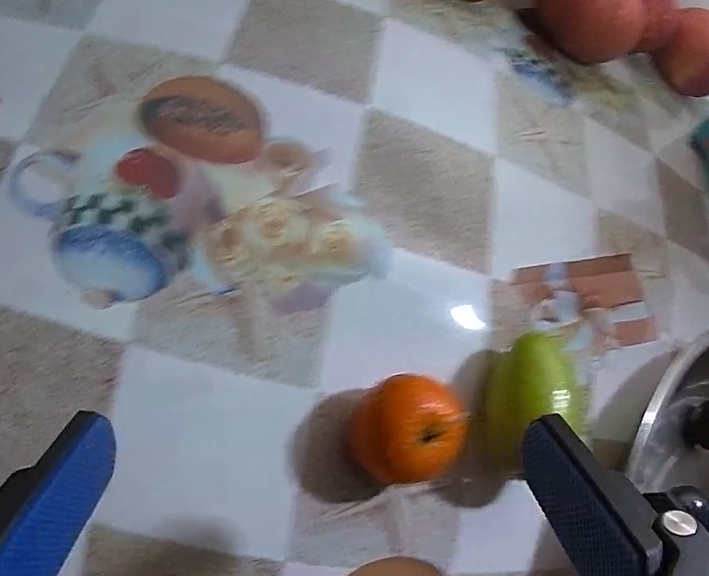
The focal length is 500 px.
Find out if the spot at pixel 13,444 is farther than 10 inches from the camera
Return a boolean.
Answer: false
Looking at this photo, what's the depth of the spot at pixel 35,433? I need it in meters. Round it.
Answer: 0.13
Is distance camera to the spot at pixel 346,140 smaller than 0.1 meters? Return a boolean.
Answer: false
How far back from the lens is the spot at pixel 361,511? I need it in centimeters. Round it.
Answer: 17
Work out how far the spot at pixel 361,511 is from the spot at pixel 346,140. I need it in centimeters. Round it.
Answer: 15
